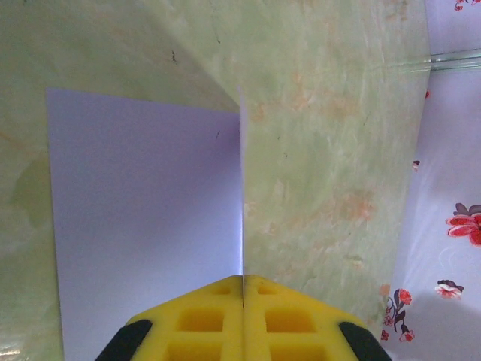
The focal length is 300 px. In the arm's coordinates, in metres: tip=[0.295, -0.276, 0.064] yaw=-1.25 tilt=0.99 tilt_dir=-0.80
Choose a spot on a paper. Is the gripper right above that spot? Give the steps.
Paper: pixel (143, 218)
Spot straight below the gripper: (148, 240)
Offset right in the picture ~ -0.002 m
Offset up in the picture ~ 0.010 m
Picture right, in the arm's axes = (cos(yaw), sin(yaw)) = (cos(-1.25), sin(-1.25)) = (0.315, -0.949)
Picture up, in the arm's axes = (-sin(yaw), cos(yaw)) = (0.949, 0.315)
Move = offset right * picture right + offset up * picture up = -0.002 * (0.315, -0.949) + 0.010 * (0.949, 0.315) = (0.009, 0.005) m
New position = tip + move = (0.295, -0.276) + (0.009, 0.005) = (0.304, -0.271) m
Length of the move = sqrt(0.009**2 + 0.005**2) = 0.010 m
Lined up (within 0.02 m)? 0.010 < 0.02, so yes
